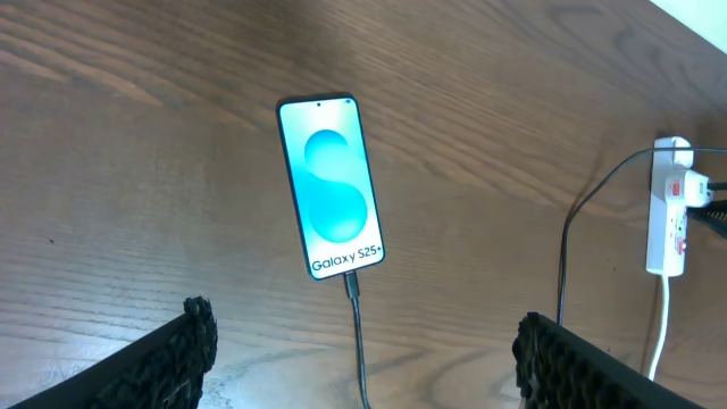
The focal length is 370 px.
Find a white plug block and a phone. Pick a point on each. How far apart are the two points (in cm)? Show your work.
White plug block: at (673, 163), depth ≈ 53.4 cm
Phone: at (319, 118), depth ≈ 32.5 cm
Offset across the image ≈ 49.0 cm
Depth offset = 53.4 - 32.5 = 20.9 cm
Total distance = √(offset across the image² + depth offset²) = √(49.0² + 20.9²) = 53.3 cm
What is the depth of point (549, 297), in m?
0.457
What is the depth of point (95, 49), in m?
0.263
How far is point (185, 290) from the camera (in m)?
0.286
